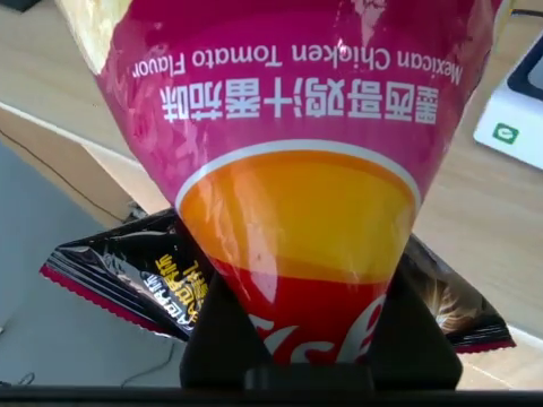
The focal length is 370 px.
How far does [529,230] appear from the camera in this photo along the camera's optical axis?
29.3 cm

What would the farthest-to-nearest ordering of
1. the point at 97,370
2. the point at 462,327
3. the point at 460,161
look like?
the point at 97,370
the point at 460,161
the point at 462,327

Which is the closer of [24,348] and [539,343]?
[539,343]

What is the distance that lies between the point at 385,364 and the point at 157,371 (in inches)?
51.66

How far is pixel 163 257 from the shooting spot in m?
0.111

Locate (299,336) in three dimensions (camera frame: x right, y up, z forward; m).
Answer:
(0.005, -0.025, 0.069)

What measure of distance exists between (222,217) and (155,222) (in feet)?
0.193

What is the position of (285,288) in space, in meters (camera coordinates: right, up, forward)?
(0.003, -0.015, 0.066)

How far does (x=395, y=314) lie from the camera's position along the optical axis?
0.078 m

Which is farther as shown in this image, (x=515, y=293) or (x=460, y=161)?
(x=460, y=161)

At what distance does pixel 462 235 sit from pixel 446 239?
0.042ft

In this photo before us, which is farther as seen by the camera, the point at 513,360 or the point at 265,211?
the point at 513,360

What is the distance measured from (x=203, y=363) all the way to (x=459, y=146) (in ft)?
1.158

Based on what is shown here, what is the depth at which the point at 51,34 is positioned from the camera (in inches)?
27.33

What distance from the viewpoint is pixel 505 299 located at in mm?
269

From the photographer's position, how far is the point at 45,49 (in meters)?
0.664

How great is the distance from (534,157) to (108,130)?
47.9cm

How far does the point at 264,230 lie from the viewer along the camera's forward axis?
64 millimetres

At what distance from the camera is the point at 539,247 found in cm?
28.5

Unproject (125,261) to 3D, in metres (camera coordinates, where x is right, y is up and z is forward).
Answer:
(-0.045, -0.018, 0.113)

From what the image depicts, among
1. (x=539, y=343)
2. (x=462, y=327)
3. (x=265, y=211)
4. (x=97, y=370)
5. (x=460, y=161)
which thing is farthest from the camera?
(x=97, y=370)

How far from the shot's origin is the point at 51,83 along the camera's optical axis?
0.595m

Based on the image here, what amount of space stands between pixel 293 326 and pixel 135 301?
0.211 feet
